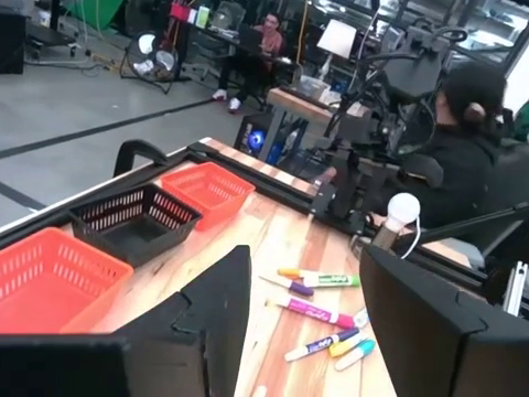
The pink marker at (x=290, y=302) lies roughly 42.3 centimetres from the fingertips.
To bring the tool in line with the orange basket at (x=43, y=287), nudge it left.
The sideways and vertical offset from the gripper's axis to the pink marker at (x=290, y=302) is 0.8 centimetres right and 25.6 centimetres down.
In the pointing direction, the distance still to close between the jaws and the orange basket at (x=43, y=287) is 24.2 centimetres.
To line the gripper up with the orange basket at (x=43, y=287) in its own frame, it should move 27.2 centimetres left and 17.0 centimetres down.
